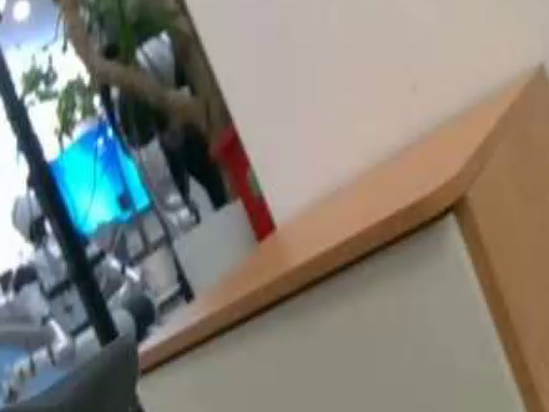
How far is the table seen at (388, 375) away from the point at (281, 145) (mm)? 466
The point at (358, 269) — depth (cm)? 45.8
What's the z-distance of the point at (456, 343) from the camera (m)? 0.432
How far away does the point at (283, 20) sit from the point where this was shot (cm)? 84.8
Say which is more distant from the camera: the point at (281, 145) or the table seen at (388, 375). point at (281, 145)
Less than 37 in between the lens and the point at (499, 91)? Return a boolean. true
